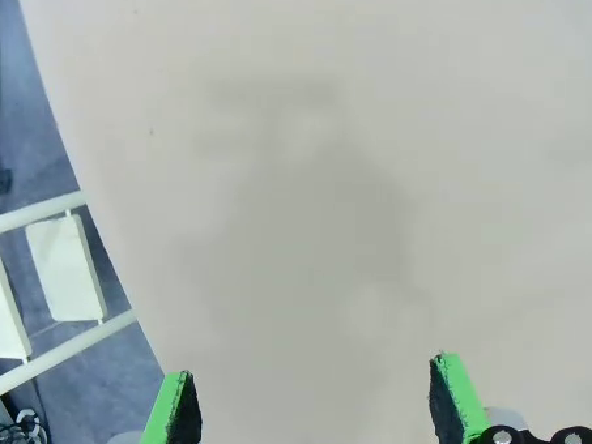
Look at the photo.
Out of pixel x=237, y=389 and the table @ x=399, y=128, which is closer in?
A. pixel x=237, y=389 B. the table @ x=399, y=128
B.
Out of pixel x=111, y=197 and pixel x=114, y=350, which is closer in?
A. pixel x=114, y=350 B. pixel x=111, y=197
B.
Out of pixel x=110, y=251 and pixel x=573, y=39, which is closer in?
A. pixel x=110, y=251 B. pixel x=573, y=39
B.
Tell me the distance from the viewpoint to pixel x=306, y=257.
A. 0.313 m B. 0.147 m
A.
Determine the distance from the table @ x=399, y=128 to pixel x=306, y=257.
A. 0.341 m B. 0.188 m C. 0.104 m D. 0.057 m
C.
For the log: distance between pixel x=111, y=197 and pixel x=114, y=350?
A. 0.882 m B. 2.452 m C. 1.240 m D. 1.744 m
C.
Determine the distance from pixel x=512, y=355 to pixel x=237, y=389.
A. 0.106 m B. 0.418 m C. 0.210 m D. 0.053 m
C.
